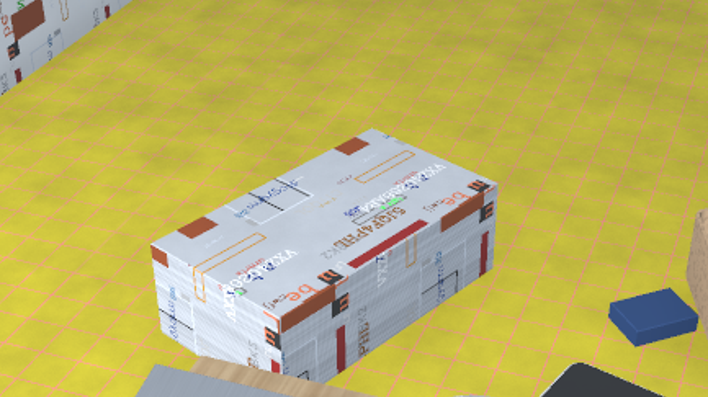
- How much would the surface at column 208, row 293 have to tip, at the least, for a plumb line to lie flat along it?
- 0 degrees
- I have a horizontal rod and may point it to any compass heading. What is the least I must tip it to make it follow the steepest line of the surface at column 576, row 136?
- 0 degrees
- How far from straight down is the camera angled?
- 58 degrees
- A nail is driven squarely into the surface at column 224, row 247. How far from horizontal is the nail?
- 90 degrees
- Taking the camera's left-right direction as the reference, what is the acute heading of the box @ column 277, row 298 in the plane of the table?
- 47 degrees
